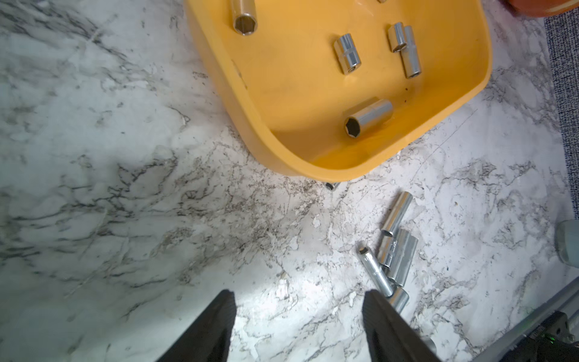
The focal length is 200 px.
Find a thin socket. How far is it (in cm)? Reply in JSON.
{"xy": [377, 113], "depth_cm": 17.4}
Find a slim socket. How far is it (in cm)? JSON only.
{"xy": [409, 53], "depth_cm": 21.0}
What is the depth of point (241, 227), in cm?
14.0
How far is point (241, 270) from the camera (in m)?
0.137
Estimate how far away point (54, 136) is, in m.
0.105
